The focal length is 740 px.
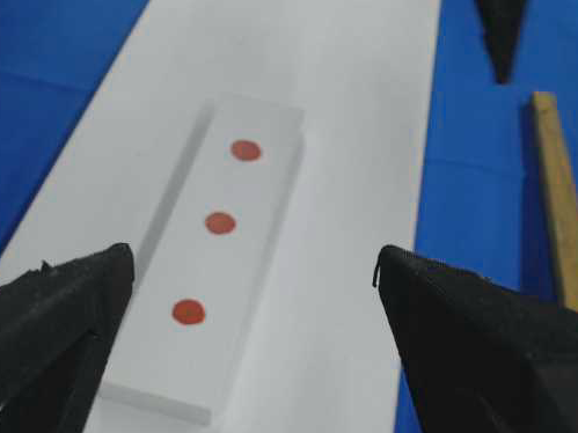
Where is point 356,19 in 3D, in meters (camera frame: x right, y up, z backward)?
(0.053, 0.157, -0.594)

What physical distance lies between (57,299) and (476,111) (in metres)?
0.47

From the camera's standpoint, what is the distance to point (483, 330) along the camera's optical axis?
4.23 inches

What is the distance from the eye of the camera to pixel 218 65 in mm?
535

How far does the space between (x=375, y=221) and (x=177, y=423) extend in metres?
0.18

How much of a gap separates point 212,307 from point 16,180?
6.23 inches

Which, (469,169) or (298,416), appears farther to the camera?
(469,169)

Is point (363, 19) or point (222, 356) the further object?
point (363, 19)

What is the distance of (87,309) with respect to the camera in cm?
13.4

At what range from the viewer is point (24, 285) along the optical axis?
126 mm

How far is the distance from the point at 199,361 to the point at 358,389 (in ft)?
0.27

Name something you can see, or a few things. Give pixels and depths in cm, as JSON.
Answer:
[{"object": "hammer handle", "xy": [562, 205], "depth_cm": 46.6}]

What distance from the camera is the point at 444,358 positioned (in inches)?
4.88

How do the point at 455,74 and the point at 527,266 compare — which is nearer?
the point at 527,266

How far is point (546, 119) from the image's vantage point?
529 mm

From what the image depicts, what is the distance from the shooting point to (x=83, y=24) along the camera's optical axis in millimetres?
551

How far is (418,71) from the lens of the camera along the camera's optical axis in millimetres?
559

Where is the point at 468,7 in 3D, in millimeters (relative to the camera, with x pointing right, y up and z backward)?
(150, 175, -631)
